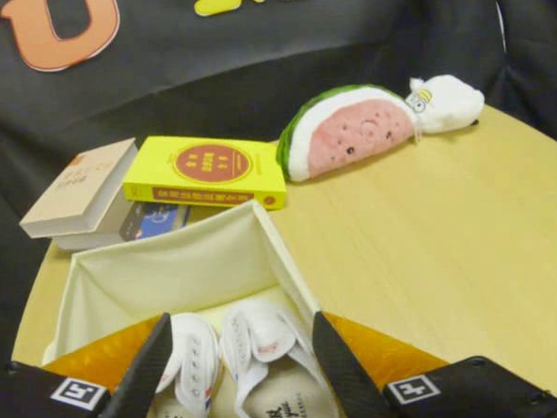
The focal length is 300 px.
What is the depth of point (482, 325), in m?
0.214
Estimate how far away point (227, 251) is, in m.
0.288
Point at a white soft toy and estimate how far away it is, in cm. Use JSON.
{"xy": [446, 103], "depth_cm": 51.7}
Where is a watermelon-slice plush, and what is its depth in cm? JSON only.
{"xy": [354, 121], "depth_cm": 49.4}
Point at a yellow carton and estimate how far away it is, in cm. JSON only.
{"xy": [203, 171], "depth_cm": 49.4}
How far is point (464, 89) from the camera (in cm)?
51.2
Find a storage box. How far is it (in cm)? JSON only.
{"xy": [190, 270], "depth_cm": 29.2}
